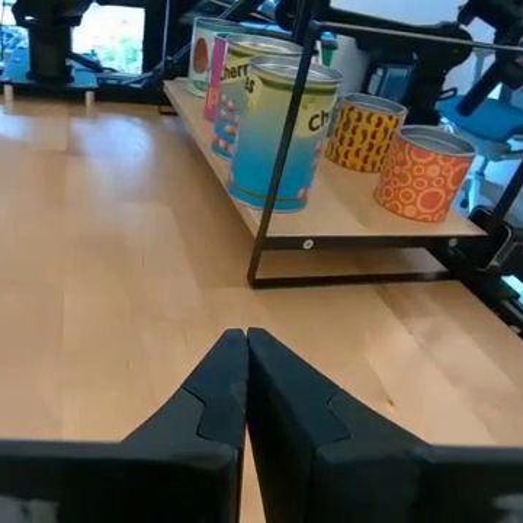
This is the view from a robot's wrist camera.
Going by the hand-eye camera, the hand must shift toward the yellow-patterned can located at column 369, row 121 up.
Horizontally, the yellow-patterned can located at column 369, row 121 is offset from the gripper to the right.
Measured along the approach axis, the fingertips are short of the yellow-patterned can located at column 369, row 121 by 355 millimeters.
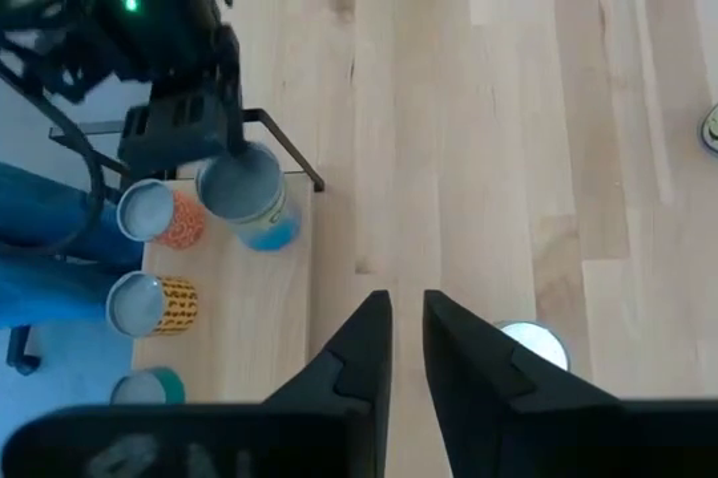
Horizontally, the orange-patterned can located at column 153, row 300 is offset from the gripper to the left.
Measured along the approach axis, the fingertips are short of the orange-patterned can located at column 153, row 300 by 269 millimeters.
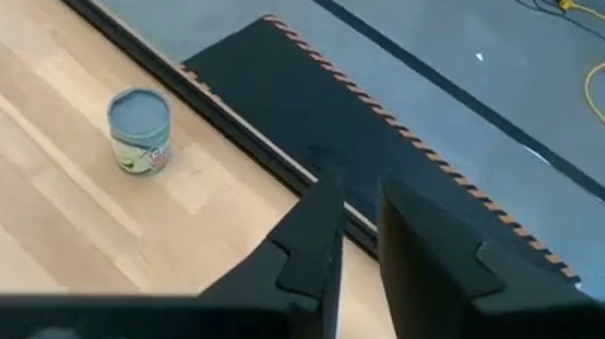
Horizontally, the round grey-topped can located at column 138, row 110 is offset from the gripper to the left.
Measured along the approach axis, the fingertips are short of the round grey-topped can located at column 138, row 110 by 384 millimeters.
